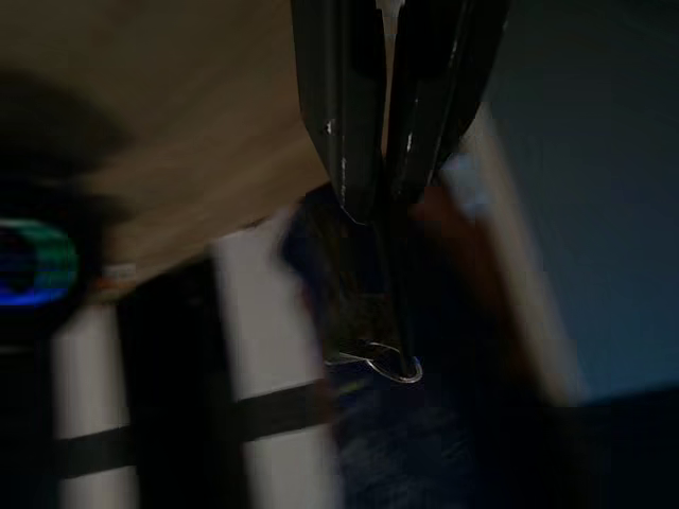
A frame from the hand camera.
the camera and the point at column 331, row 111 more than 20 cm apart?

No

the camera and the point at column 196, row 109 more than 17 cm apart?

Yes

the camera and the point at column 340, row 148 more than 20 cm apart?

No

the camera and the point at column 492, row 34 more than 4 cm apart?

Yes

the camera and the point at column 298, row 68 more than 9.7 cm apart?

No

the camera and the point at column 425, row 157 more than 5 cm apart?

Yes

